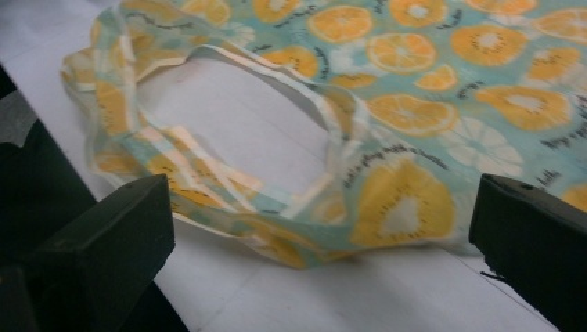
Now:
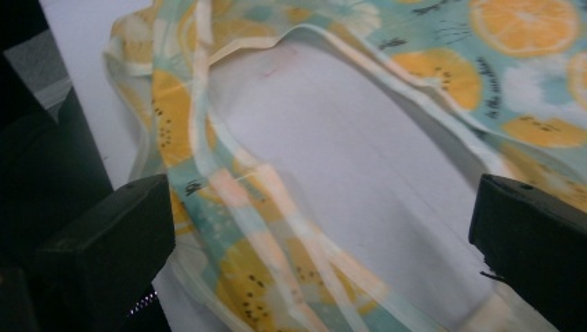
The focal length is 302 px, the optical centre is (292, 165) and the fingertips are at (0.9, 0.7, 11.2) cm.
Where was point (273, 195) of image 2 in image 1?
[183, 139]
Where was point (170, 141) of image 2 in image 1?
[113, 124]
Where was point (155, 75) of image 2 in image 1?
[97, 85]
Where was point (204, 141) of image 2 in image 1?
[136, 122]
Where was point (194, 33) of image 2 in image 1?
[121, 56]
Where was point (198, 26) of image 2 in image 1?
[123, 51]
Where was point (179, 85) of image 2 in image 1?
[114, 89]
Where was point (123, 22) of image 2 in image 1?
[71, 57]
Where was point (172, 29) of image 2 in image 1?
[105, 55]
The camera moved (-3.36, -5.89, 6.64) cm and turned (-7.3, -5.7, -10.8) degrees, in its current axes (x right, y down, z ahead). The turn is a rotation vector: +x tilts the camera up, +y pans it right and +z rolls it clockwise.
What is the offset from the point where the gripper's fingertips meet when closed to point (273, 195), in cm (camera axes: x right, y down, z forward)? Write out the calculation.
Same point in image 1: (183, 139)
Lens distortion: small
Corrected for the turn = (183, 139) rotated by (7.3, 5.7, 10.8) degrees = (224, 84)
Shift in y = 84 − 195 = -111 px
Pixels from centre = 84 − 165 = -81 px
Depth = (focal length × move down − pixels from centre × move ahead) / shift = (302 × (-5.89) − (-81) × 6.64) / (-111) = (-1778.78 − (-537.84)) / (-111) = -1240.94 / (-111) = 11.2 cm
Right of the camera = (x − centre x) × depth / focal length = (273 − 292) × 11.2 / 302 = -0.7 cm
Down from the camera = (y − centre y) × depth / focal length = (195 − 165) × 11.2 / 302 = 1.1 cm
From the fingertips = (right, down, depth) − fingertips = (-0.7, 1.1, 11.2) − (0.9, 0.7, 11.2) = (-1.6, 0.4, 0.0) cm
Would closing now pinch that exact spot? yes
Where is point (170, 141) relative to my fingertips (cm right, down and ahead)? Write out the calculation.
Same point in image 1: (113, 124)
Lens distortion: small
Corrected for the turn = (113, 124) rotated by (7.3, 5.7, 10.8) degrees = (160, 57)
Shift in y = 57 − 141 = -84 px
Pixels from centre = 57 − 165 = -108 px
Depth = (focal length × move down − pixels from centre × move ahead) / shift = (302 × (-5.89) − (-108) × 6.64) / (-84) = (-1778.78 − (-717.12)) / (-84) = -1061.66 / (-84) = 12.6 cm
Right of the camera = (x − centre x) × depth / focal length = (170 − 292) × 12.6 / 302 = -5.1 cm
Down from the camera = (y − centre y) × depth / focal length = (141 − 165) × 12.6 / 302 = -1.0 cm
From the fingertips = (right, down, depth) − fingertips = (-5.1, -1.0, 12.6) − (0.9, 0.7, 11.2) = (-6.0, -1.7, 1.4) cm
Would closing now pinch that exact spot? no
